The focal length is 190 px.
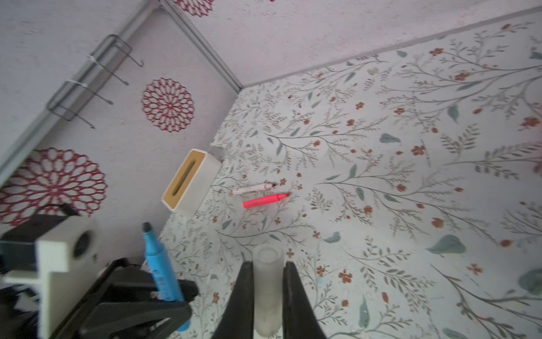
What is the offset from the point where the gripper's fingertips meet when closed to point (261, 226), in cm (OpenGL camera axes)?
(-1.5, -6.7, -29.0)

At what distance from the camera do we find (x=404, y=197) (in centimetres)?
26.2

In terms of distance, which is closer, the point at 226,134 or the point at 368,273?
the point at 368,273

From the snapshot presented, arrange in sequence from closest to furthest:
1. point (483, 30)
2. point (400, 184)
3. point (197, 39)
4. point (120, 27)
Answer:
point (400, 184) < point (483, 30) < point (120, 27) < point (197, 39)

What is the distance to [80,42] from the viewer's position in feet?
1.63

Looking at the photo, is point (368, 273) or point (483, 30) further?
point (483, 30)

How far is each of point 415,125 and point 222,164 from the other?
0.48m

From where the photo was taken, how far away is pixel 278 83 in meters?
0.62

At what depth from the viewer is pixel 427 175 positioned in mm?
258

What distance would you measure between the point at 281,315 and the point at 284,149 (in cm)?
40.1

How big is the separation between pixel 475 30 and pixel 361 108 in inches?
7.93

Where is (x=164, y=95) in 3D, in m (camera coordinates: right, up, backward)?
(-0.358, 0.223, -0.649)

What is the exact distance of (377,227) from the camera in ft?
0.87

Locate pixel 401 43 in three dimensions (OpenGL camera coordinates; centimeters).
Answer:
(28.2, 24.2, -40.4)

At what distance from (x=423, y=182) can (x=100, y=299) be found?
384mm

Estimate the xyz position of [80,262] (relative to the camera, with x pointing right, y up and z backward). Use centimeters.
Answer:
(-15.4, -7.5, -15.4)

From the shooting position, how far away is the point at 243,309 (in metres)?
0.06

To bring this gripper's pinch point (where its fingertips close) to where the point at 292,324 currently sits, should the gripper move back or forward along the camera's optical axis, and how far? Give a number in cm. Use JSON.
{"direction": "back", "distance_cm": 3.7}

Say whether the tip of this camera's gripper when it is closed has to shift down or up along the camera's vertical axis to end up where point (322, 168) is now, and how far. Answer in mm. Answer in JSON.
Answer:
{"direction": "up", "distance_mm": 44}

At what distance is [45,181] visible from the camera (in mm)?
482

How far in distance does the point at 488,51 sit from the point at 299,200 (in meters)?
0.36

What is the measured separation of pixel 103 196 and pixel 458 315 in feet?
2.57

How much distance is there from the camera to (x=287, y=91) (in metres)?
0.56

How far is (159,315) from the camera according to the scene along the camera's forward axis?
0.17m

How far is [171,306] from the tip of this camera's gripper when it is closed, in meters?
0.13

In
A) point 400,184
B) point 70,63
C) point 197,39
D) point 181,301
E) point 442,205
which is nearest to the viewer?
point 181,301

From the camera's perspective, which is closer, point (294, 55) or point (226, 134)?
point (294, 55)
